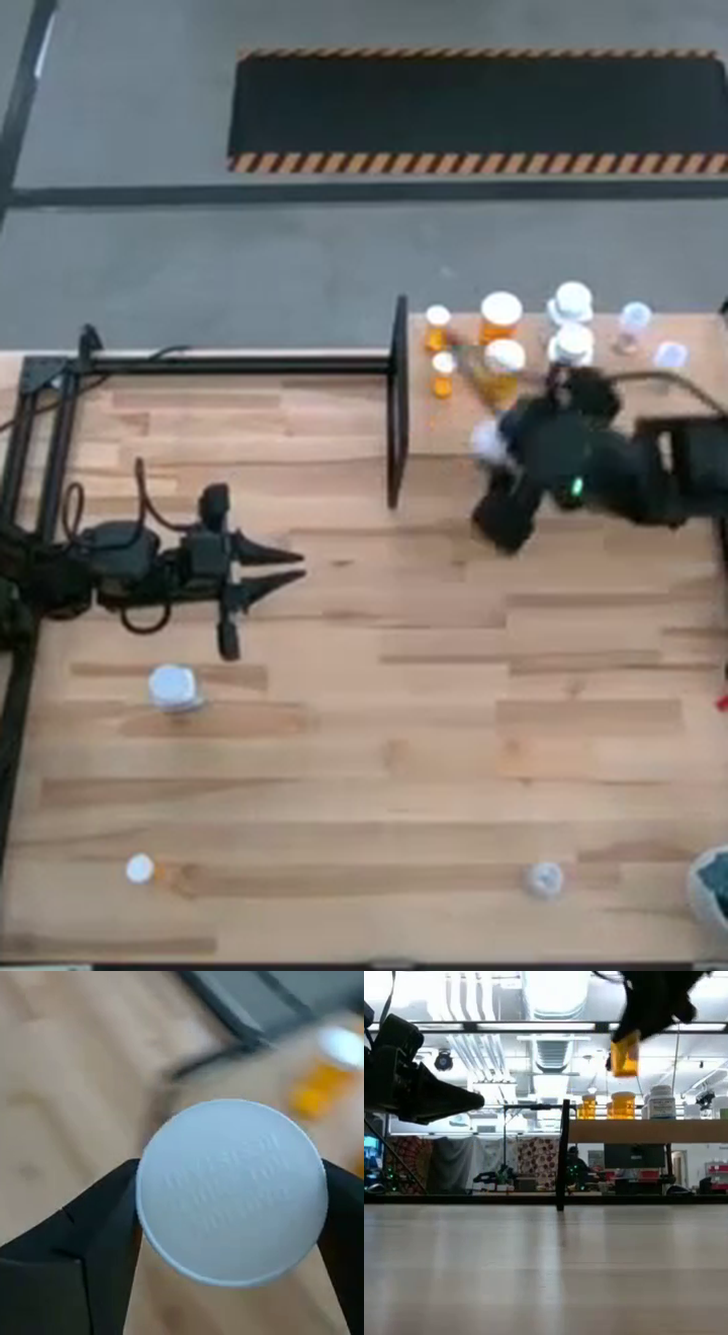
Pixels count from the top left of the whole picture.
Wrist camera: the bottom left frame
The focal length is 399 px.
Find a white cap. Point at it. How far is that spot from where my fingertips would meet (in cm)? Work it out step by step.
Where the fingertips would meet: pixel (237, 1184), depth ≈ 10.9 cm
White cap: pixel (230, 1193), depth ≈ 9.0 cm
Forward = object depth - fingertip depth = 9.0 - 10.9 = -1.9 cm
Right of the fingertips ≈ -0.3 cm
Down from the fingertips ≈ -0.1 cm
Distance = √(forward² + right² + down²) = √((-1.9)² + (-0.3)² + (-0.1)²) = 1.9 cm
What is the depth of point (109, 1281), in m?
0.072
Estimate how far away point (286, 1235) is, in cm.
8.7
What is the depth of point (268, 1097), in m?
0.263
